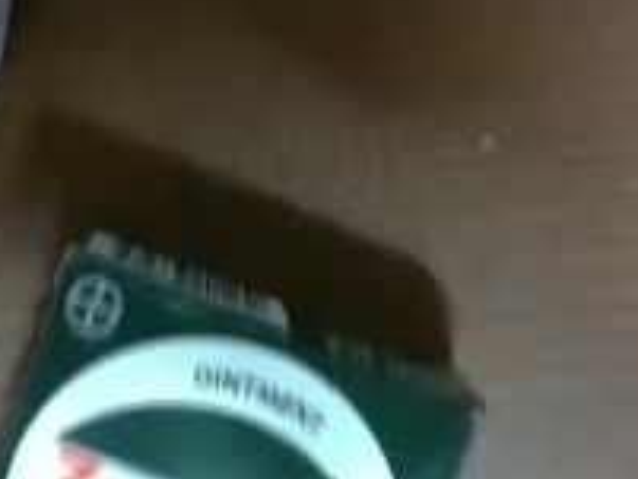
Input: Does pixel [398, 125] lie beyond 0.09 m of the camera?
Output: yes
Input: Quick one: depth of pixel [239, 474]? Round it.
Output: The camera's distance to pixel [239, 474] comes out to 0.14 m.
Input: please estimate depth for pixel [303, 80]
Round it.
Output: Pixel [303, 80] is at a depth of 0.16 m.
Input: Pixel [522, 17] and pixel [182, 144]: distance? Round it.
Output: The estimated distance from pixel [182, 144] to pixel [522, 17] is 0.05 m.
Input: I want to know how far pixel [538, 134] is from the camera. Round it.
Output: Relative to the camera, pixel [538, 134] sits at a depth of 0.16 m.
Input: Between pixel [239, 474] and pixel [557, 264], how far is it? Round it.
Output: Measured in 3D, the distance from pixel [557, 264] to pixel [239, 474] is 0.06 m.
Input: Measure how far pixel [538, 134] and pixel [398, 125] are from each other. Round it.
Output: Measured in 3D, the distance from pixel [538, 134] to pixel [398, 125] is 0.02 m.
